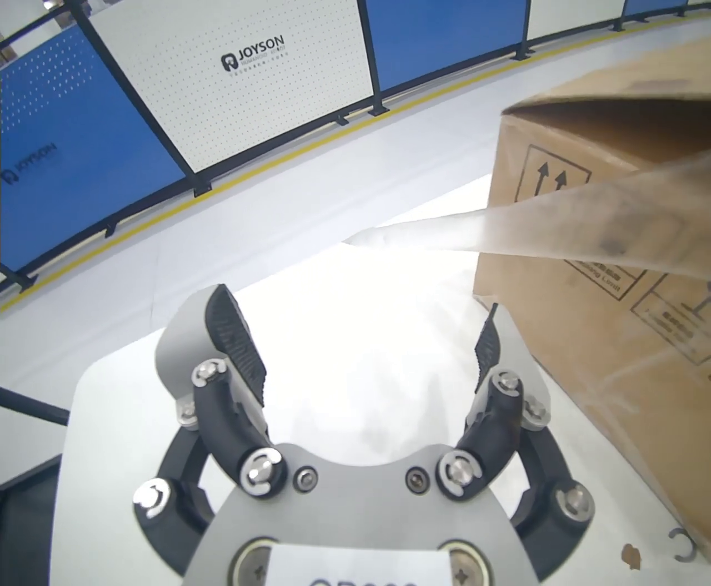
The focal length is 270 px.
Between the point at (171,307) and the point at (386,111), which is nearer the lens? Reply in plain English.
Answer:
The point at (171,307) is closest.
In this picture, how far from the camera is the point at (177,37)? Reply in plain English.
Answer:
Maybe 1.32m.
Judge whether the point at (355,30) lies more than 1.2m away from the camera.
Answer:
yep
What's the range from the camera to the point at (467,200)? Reply in plain English.
Answer:
Looks like 0.33m.
Estimate the camera's range to the point at (493,291). Reply in plain English.
Answer:
It's roughly 0.22m from the lens.
Distance, the point at (467,200) to the point at (177,37)? Reply in plain English.
Answer:
Close to 1.97m.
Kindly provide the distance between the point at (509,164) and the point at (386,111). Reply in plain English.
Answer:
~2.33m
